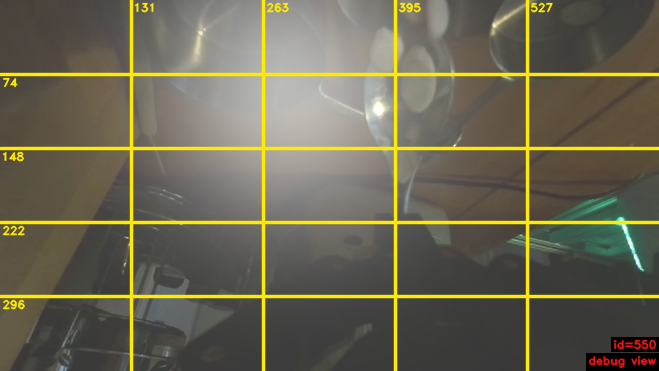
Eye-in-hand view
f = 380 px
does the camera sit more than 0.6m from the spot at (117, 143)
no
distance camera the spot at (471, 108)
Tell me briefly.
Looks like 0.203m.
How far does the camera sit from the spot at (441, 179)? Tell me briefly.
Depth: 0.330m.
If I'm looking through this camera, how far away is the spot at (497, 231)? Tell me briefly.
That's 0.413m.
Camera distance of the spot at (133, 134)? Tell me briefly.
Estimated at 0.306m.
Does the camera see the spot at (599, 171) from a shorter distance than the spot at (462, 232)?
yes
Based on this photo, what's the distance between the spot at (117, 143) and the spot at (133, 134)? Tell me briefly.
Roughly 0.024m.
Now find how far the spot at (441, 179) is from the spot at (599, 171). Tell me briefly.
Just about 0.116m.
